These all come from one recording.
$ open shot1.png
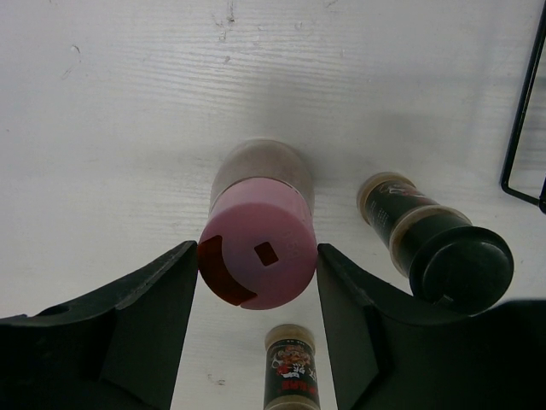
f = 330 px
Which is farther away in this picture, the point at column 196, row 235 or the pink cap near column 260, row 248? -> point at column 196, row 235
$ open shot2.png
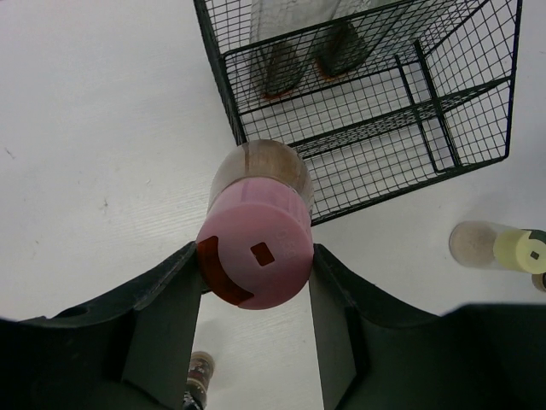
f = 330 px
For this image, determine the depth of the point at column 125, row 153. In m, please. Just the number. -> 0.420
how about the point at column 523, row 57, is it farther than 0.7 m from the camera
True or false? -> False
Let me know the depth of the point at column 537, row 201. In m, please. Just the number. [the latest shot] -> 0.459
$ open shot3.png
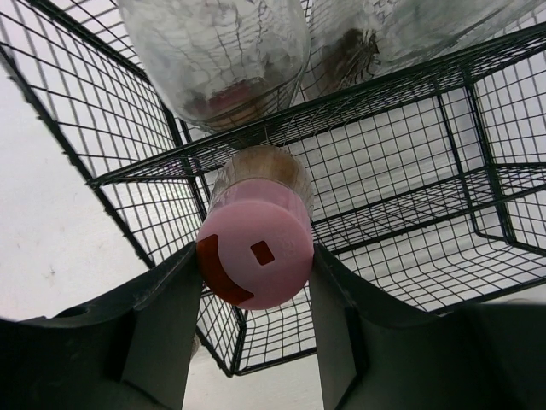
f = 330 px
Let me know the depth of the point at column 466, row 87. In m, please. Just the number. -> 0.299
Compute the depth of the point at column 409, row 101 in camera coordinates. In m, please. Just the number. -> 0.298
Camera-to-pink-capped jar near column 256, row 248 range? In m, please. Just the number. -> 0.131
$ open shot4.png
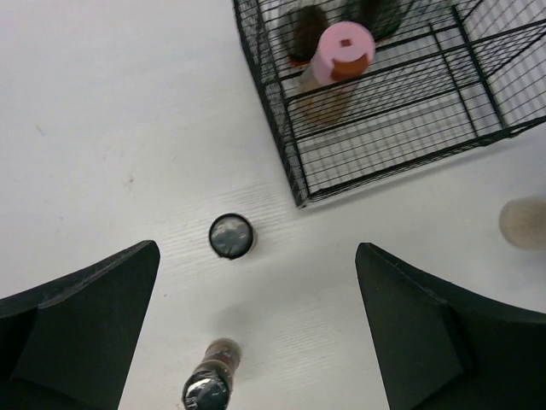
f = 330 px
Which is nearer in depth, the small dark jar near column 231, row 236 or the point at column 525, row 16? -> small dark jar near column 231, row 236
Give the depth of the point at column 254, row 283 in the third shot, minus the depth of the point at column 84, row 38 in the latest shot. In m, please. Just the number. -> -0.289
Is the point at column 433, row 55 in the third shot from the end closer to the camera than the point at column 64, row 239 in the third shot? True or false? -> False
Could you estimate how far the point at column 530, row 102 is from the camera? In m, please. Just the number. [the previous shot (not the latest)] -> 0.311
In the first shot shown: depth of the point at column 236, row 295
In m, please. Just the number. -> 0.130
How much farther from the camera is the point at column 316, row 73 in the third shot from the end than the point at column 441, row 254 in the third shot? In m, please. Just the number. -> 0.078
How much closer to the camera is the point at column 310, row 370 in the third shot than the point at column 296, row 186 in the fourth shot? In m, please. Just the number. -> 0.295
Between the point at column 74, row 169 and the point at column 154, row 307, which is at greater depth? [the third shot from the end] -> point at column 74, row 169
